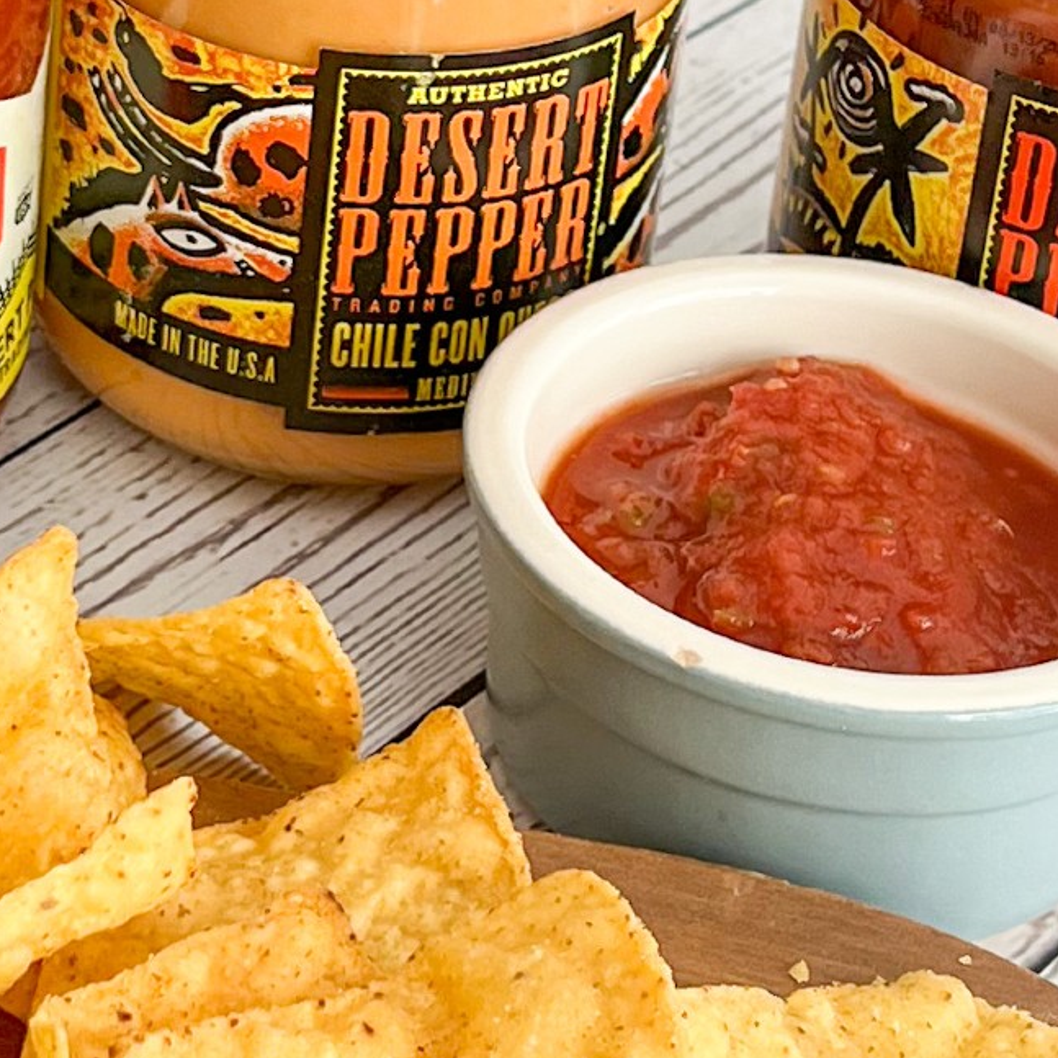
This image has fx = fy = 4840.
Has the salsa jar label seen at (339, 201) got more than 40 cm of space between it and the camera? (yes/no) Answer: Yes
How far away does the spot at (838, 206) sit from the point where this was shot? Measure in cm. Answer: 64.1
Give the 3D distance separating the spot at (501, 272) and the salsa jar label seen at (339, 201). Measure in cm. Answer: 2.6
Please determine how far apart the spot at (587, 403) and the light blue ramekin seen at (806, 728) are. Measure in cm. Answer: 6.7
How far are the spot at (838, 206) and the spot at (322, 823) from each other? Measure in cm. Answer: 12.9
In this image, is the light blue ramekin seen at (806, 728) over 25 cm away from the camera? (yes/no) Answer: Yes
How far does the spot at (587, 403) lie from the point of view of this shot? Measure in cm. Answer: 61.3
